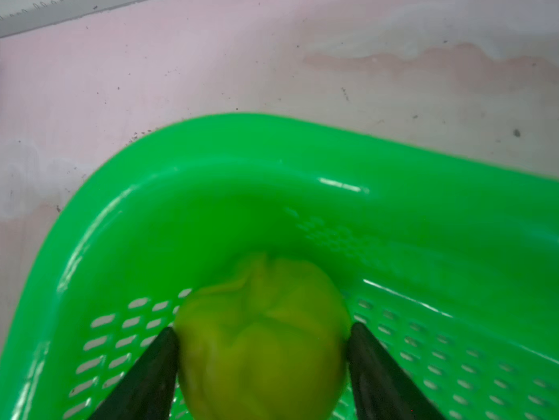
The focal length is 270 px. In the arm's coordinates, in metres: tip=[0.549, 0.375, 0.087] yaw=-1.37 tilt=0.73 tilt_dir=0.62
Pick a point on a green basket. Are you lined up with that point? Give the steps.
Green basket: pixel (533, 364)
Going straight down, the gripper lands at: (261, 341)
Gap right in the image ≈ 0.098 m
Gap up in the image ≈ -0.012 m
Image right, in the arm's axes = (cos(yaw), sin(yaw)) = (cos(-1.37), sin(-1.37)) = (0.199, -0.980)
Image up, in the arm's axes = (-sin(yaw), cos(yaw)) = (0.980, 0.199)
Move = gap right * image right + gap up * image up = 0.098 * (0.199, -0.980) + (-0.012) * (0.980, 0.199) = (0.008, -0.098) m
Target = tip + move = (0.549, 0.375) + (0.008, -0.098) = (0.557, 0.277) m
Distance to move = sqrt(0.008^2 + (-0.098)^2) = 0.098 m
Lined up (within 0.02 m)? 0.098 >= 0.02, so no
